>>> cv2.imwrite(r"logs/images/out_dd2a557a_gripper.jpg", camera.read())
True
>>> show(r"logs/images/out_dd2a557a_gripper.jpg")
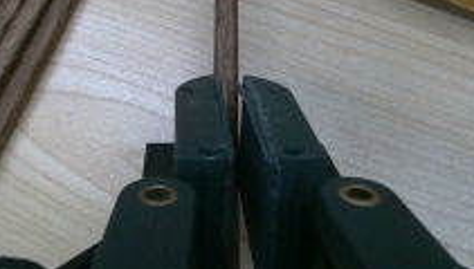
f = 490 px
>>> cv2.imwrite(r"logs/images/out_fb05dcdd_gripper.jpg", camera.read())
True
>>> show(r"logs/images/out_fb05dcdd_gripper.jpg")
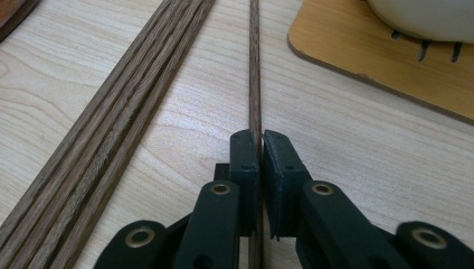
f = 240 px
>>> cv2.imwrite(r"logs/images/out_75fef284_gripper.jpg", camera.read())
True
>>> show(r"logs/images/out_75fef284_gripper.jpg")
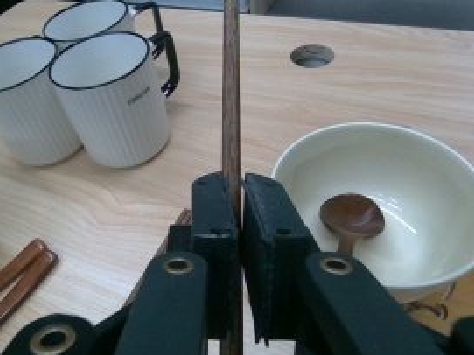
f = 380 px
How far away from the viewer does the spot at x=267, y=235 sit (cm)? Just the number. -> 7.8
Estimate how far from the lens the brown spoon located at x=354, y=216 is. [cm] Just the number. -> 26.6
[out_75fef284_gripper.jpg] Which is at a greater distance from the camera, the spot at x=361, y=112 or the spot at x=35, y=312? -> spot at x=361, y=112
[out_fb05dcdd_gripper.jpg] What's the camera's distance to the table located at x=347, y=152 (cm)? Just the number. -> 11.4
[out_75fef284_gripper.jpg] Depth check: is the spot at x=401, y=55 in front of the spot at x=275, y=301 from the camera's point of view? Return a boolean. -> false
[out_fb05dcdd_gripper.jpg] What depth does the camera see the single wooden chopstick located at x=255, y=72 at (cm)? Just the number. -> 12.8
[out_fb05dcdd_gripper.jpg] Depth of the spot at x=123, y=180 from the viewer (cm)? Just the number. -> 11.4
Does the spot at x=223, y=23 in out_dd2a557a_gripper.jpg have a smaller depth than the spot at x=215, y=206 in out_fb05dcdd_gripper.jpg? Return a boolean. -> false
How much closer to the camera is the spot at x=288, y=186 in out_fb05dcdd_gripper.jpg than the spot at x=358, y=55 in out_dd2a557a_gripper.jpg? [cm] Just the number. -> 5.9
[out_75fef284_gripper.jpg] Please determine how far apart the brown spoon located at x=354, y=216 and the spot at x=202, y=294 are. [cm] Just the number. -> 22.2
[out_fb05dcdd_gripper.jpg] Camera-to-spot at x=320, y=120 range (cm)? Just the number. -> 11.9
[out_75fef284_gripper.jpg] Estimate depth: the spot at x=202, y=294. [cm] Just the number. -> 6.2
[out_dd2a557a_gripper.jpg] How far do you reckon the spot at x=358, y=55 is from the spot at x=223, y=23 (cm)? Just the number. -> 4.4
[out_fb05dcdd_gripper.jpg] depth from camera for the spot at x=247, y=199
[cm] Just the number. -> 7.7
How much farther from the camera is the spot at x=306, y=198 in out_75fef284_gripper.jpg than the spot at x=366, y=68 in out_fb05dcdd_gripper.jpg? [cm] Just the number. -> 15.6
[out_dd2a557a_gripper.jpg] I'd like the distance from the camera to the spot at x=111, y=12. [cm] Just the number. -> 13.3
